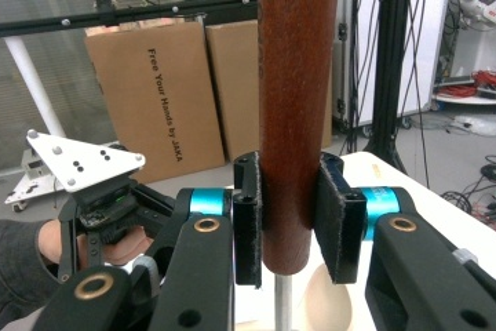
**Question:** Find the true width of the brown cardboard box at pixel column 150, row 62.
A: 60.6 centimeters
B: 87.4 centimeters
**Answer:** A

**Question:** How far back from the lens is the brown cardboard box at pixel column 150, row 62?
A: 45.9 centimeters
B: 167.0 centimeters
C: 87.5 centimeters
**Answer:** B

**Question:** What is the real-world size of the brown cardboard box at pixel column 150, row 62 at its longest?
A: 146.5 centimeters
B: 32.9 centimeters
C: 89.0 centimeters
D: 54.1 centimeters
**Answer:** C

**Question:** depth from camera for the thick dark wooden handle
A: 7.2 centimeters
B: 3.5 centimeters
**Answer:** A

